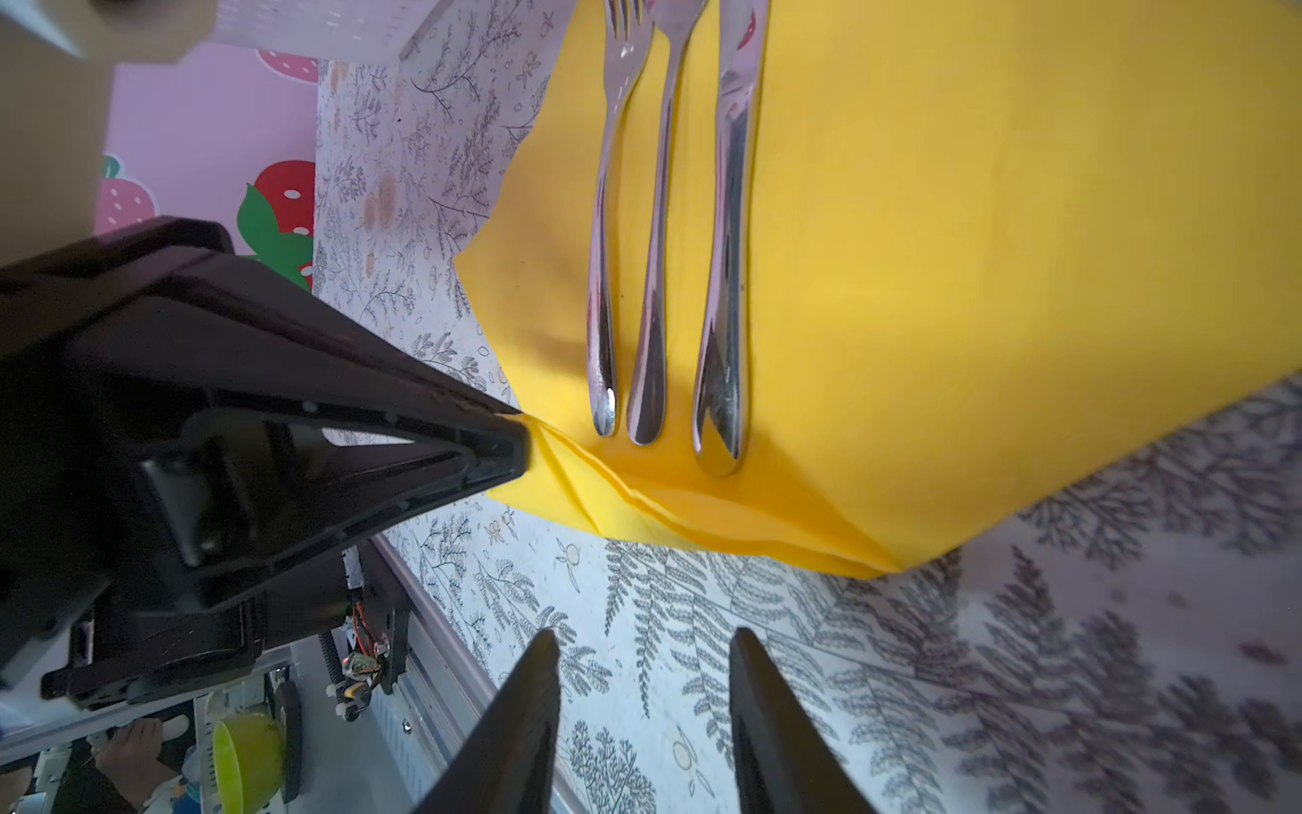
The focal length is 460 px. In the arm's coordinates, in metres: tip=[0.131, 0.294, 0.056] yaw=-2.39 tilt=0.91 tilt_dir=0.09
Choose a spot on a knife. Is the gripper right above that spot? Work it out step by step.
Knife: at (721, 402)
Spot straight below the gripper: (753, 598)
Error right in the image ≈ -0.006 m
Error up in the image ≈ 0.051 m
Image right, in the arm's axes = (cos(yaw), sin(yaw)) = (cos(-2.39), sin(-2.39)) = (-0.731, -0.683)
Image up, in the arm's axes = (-sin(yaw), cos(yaw)) = (0.683, -0.731)
Move = error right · image right + error up · image up = -0.006 · (-0.731, -0.683) + 0.051 · (0.683, -0.731) = (0.039, -0.033) m
Goal = tip + move = (0.131, 0.294) + (0.039, -0.033) = (0.170, 0.261) m
Distance to move = √(0.039² + (-0.033)²) = 0.051 m
Lined up (within 0.02 m)? 0.051 ≥ 0.02, so no
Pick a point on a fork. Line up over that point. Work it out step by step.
Fork: at (630, 29)
Spot straight below the gripper: (753, 598)
Error right in the image ≈ -0.038 m
Error up in the image ≈ 0.169 m
Image right, in the arm's axes = (cos(yaw), sin(yaw)) = (cos(-2.39), sin(-2.39)) = (-0.731, -0.683)
Image up, in the arm's axes = (-sin(yaw), cos(yaw)) = (0.683, -0.731)
Move = error right · image right + error up · image up = -0.038 · (-0.731, -0.683) + 0.169 · (0.683, -0.731) = (0.143, -0.098) m
Goal = tip + move = (0.131, 0.294) + (0.143, -0.098) = (0.274, 0.196) m
Distance to move = √(0.143² + (-0.098)²) = 0.173 m
Already lined up (within 0.02 m)? 0.173 ≥ 0.02, so no
